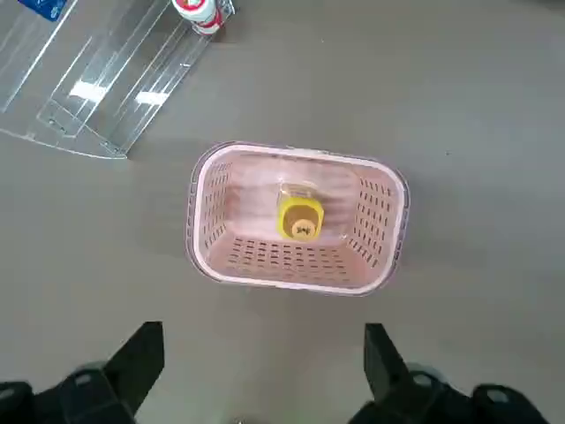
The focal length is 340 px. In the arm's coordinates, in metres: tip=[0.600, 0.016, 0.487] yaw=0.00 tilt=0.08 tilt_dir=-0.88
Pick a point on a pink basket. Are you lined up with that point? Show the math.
Pink basket: pixel (217, 256)
Where the gripper would land: (269, 194)
Offset right in the image ~ -0.081 m
Offset up in the image ~ -0.080 m
Image right, in the arm's axes = (cos(yaw), sin(yaw)) = (cos(0.00), sin(0.00)) = (1.000, 0.000)
Image up, in the arm's axes = (-sin(yaw), cos(yaw)) = (0.000, 1.000)
Move = offset right * image right + offset up * image up = -0.081 * (1.000, 0.000) + (-0.080) * (0.000, 1.000) = (-0.081, -0.080) m
Goal = tip + move = (0.600, 0.016) + (-0.081, -0.080) = (0.519, -0.064) m
Length of the move = sqrt((-0.081)**2 + (-0.080)**2) = 0.114 m
Lined up (within 0.02 m)? 0.114 >= 0.02, so no
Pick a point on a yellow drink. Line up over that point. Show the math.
Yellow drink: pixel (299, 218)
Where the gripper would land: (269, 194)
Offset right in the image ~ 0.040 m
Offset up in the image ~ -0.011 m
Image right, in the arm's axes = (cos(yaw), sin(yaw)) = (cos(0.00), sin(0.00)) = (1.000, 0.000)
Image up, in the arm's axes = (-sin(yaw), cos(yaw)) = (0.000, 1.000)
Move = offset right * image right + offset up * image up = 0.040 * (1.000, 0.000) + (-0.011) * (0.000, 1.000) = (0.040, -0.011) m
Goal = tip + move = (0.600, 0.016) + (0.040, -0.011) = (0.640, 0.005) m
Length of the move = sqrt(0.040**2 + (-0.011)**2) = 0.041 m
Lined up to begin with (within 0.02 m)? 0.041 >= 0.02, so no
